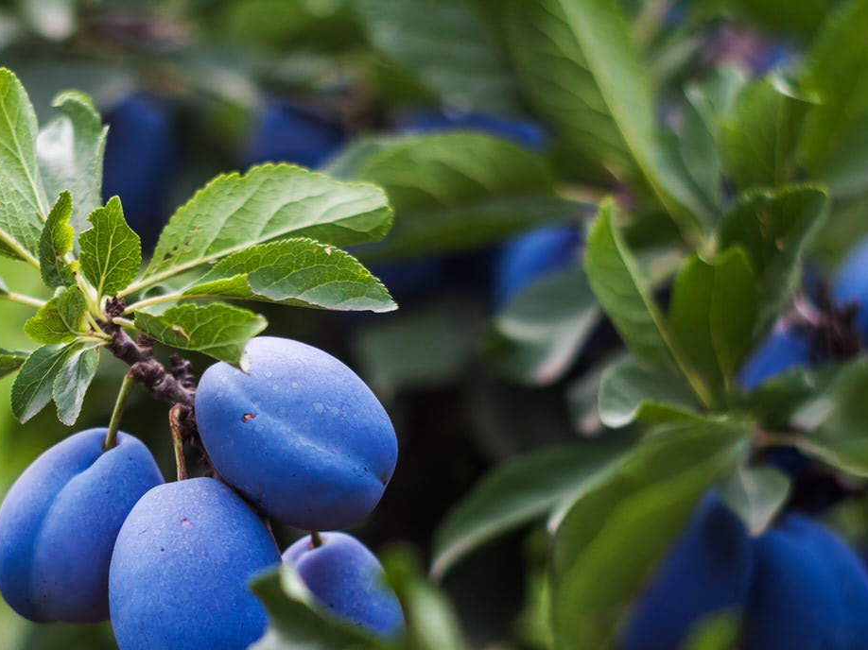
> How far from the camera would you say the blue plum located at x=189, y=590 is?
0.307 meters
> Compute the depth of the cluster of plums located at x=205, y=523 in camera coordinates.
0.312 meters
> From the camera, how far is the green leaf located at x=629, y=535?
0.280 meters
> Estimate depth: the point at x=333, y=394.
0.320 meters
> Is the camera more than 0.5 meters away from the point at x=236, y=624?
nope
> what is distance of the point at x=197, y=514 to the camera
0.313 meters
